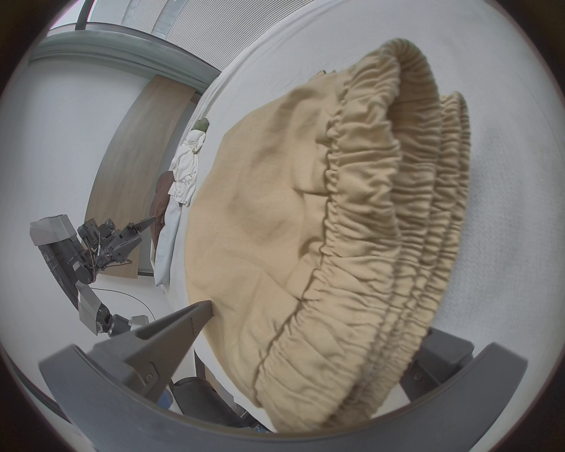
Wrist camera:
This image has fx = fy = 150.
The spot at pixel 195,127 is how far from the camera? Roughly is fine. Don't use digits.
Sixteen inches.
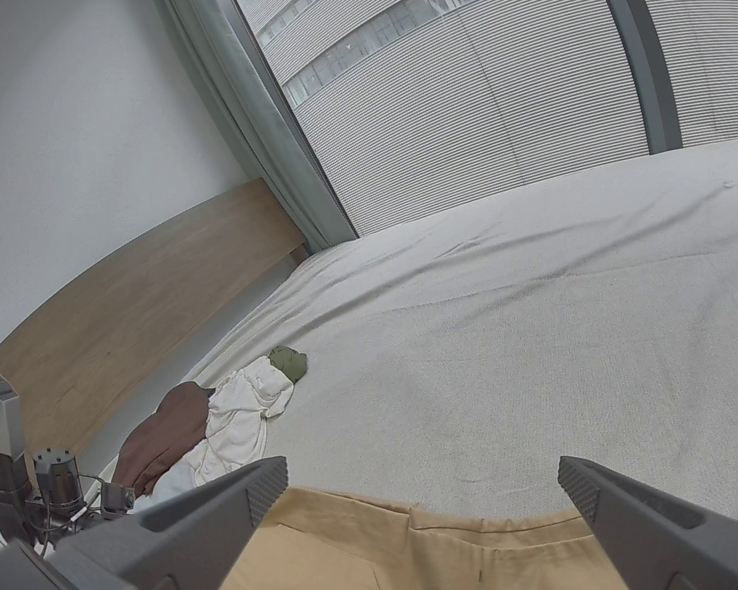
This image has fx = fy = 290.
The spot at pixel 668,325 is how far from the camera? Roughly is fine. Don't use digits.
Eight inches.
